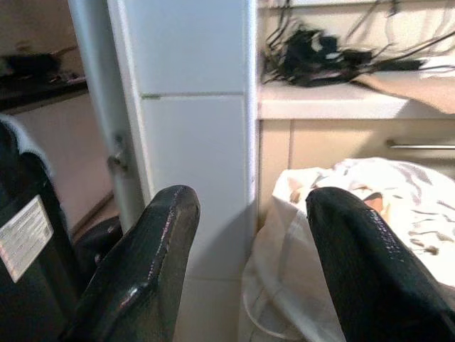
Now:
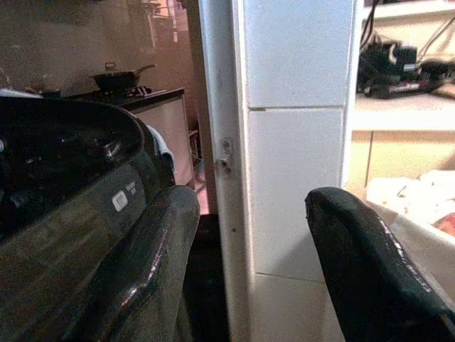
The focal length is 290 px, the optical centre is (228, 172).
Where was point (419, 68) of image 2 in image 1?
[339, 57]
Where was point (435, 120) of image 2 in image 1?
[349, 109]
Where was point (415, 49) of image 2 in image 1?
[336, 38]
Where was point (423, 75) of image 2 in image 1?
[343, 64]
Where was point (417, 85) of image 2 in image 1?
[337, 74]
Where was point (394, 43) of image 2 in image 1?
[318, 32]
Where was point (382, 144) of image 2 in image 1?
[305, 134]
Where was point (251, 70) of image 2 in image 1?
[138, 52]
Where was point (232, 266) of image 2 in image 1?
hidden
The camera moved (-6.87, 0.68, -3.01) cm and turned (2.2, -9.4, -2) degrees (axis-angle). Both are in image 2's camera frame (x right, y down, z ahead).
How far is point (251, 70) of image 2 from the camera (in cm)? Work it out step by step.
In image 1: (138, 52)
Lens distortion: small
With the camera's turn undone = (138, 52) rotated by (-2.2, 9.4, 2) degrees = (193, 67)
Disparity in x = 193 − 251 = -58 px
Pixels from centre = 193 − 228 = -35 px
Depth = (focal length × move right − pixels from centre × move ahead) / disparity = (290 × (-6.87) − (-35) × (-3.01)) / (-58) = (-1992.3 − 105.35) / (-58) = -2097.65 / (-58) = 36.2 cm
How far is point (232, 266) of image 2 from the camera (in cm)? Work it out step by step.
In image 1: hidden, so can't triangulate
Estimated depth ≈ 48.8 cm
